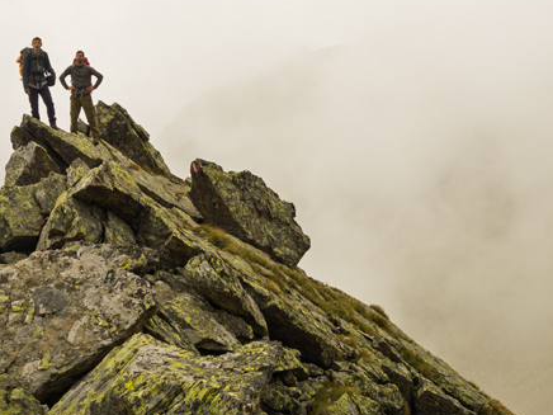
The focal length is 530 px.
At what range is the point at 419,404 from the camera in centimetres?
3039

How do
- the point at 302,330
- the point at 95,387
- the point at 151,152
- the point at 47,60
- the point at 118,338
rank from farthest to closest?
the point at 151,152
the point at 47,60
the point at 302,330
the point at 118,338
the point at 95,387

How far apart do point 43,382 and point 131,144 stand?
105ft

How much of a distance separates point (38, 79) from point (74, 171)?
9025mm

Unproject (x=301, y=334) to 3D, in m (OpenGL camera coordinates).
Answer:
(1.28, -6.59, -27.10)

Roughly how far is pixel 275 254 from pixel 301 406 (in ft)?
55.6

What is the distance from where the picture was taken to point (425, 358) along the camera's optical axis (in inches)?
1503

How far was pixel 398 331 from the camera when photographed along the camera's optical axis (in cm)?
4275

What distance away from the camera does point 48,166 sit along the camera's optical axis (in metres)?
33.3

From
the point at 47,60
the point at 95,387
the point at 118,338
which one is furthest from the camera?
the point at 47,60

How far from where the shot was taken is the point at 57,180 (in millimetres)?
29618

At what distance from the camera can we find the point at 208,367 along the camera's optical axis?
47.8 ft

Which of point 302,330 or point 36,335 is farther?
point 302,330

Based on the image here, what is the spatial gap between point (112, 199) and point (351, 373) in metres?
15.2

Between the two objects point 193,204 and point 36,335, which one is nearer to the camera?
point 36,335

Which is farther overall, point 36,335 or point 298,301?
point 298,301

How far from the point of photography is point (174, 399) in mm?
12576

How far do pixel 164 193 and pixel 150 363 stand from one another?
2511 cm

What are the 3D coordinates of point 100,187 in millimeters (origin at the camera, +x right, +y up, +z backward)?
(-8520, 962, -25973)

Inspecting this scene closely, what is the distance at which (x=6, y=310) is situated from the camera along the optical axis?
58.0 ft

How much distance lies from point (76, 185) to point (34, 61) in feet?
38.8

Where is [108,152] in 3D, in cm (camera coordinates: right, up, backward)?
(-1204, 388, -3845)

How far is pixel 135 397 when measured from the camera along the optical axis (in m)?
12.7
